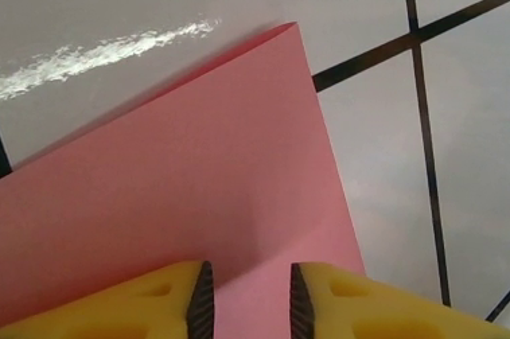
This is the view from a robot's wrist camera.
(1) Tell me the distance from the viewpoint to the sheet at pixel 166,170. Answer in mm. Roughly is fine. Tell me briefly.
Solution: Approximately 88 mm.
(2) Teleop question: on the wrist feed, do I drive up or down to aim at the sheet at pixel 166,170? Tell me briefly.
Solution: Direction: up.
